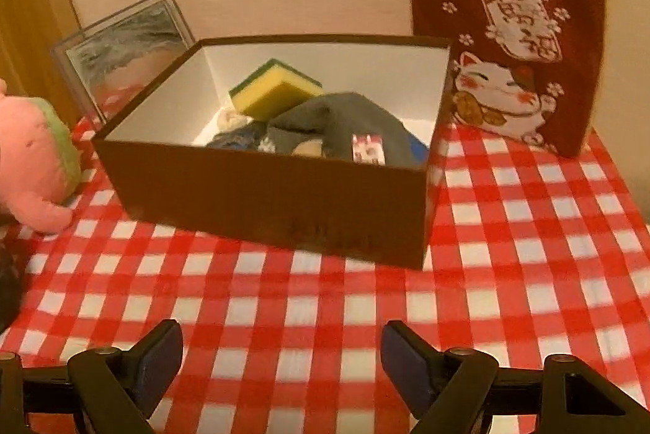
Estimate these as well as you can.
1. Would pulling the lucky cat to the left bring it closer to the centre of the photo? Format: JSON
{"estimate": "yes"}
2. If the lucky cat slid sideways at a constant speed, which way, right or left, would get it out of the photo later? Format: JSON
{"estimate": "left"}
